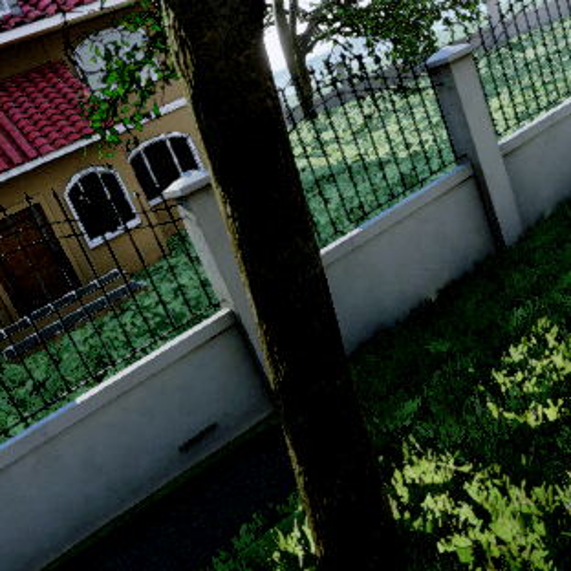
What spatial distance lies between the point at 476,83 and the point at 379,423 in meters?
4.46

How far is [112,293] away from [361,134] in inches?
439

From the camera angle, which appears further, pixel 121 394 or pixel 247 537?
pixel 121 394

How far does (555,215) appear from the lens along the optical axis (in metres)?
8.33

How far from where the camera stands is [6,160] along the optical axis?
461 inches

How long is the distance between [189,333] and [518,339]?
9.89ft

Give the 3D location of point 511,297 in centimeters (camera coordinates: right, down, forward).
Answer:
(234, 10, 652)

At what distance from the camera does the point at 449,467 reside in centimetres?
432

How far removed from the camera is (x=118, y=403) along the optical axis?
17.3 ft

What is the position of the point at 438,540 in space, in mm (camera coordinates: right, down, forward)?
(965, 1652, 4030)

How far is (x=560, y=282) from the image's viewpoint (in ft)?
20.2

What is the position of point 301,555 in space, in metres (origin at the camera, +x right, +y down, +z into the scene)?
(0.08, 1.83, 4.10)

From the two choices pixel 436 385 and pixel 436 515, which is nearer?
pixel 436 515

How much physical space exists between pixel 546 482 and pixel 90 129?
11347mm

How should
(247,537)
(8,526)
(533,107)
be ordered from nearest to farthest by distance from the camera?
1. (247,537)
2. (8,526)
3. (533,107)

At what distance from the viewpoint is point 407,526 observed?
422 cm

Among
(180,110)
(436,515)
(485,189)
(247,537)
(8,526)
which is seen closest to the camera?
(436,515)

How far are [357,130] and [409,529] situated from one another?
18058 mm

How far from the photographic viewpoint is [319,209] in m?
12.2

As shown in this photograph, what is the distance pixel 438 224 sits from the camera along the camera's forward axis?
285 inches

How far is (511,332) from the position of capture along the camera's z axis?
5644 millimetres

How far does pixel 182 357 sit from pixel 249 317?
77 centimetres

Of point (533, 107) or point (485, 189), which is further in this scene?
point (533, 107)
